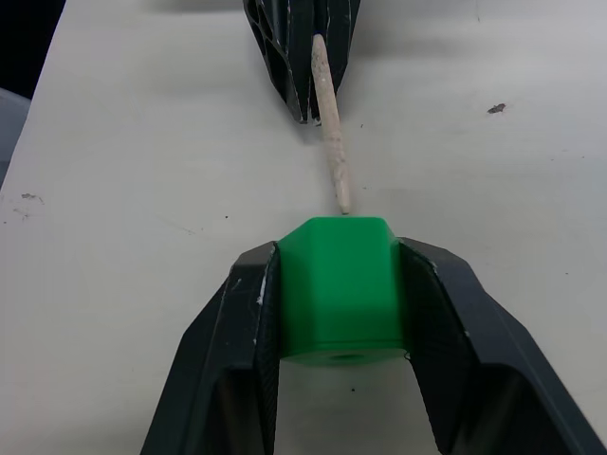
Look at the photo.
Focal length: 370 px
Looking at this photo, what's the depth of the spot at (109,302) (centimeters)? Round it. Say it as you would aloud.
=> ten centimetres
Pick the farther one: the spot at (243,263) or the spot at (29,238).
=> the spot at (29,238)
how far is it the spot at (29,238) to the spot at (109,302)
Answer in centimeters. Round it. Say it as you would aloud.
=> three centimetres
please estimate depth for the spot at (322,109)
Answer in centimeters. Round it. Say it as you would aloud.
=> eleven centimetres
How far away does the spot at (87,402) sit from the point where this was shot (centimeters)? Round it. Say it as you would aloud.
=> nine centimetres
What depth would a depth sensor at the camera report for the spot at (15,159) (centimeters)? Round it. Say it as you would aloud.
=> twelve centimetres
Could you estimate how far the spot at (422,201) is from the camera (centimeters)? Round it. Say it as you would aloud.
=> twelve centimetres
